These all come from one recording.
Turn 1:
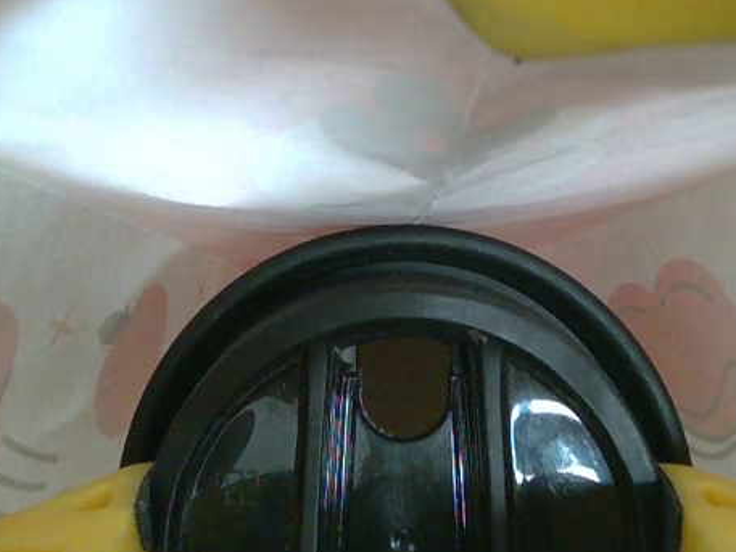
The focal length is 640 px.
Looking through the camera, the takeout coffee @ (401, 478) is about 0.085 m away.
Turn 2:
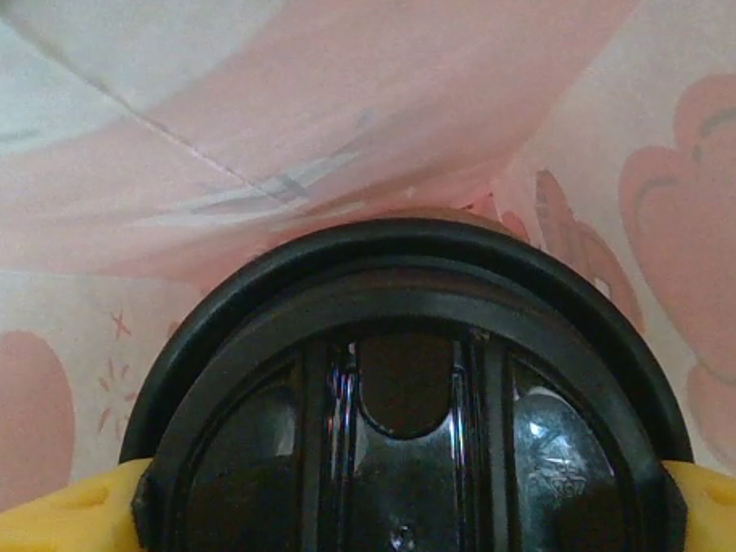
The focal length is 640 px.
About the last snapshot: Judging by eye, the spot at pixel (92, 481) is 0.088 m from the camera.
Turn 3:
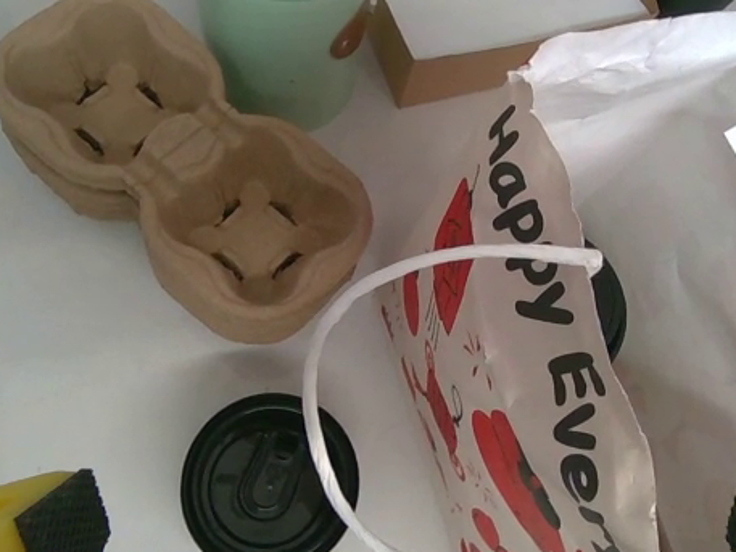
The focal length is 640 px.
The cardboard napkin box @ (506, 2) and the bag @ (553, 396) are 0.372 m apart.
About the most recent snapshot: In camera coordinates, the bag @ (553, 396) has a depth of 0.175 m.
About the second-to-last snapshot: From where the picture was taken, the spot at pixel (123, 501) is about 0.081 m away.
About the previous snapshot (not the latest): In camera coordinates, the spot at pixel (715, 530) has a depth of 0.070 m.
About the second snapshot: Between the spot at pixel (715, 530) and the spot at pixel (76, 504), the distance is 0.078 m.
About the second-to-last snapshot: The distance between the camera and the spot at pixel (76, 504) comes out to 0.083 m.
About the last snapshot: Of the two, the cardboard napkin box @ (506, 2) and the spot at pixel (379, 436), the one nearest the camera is the spot at pixel (379, 436).
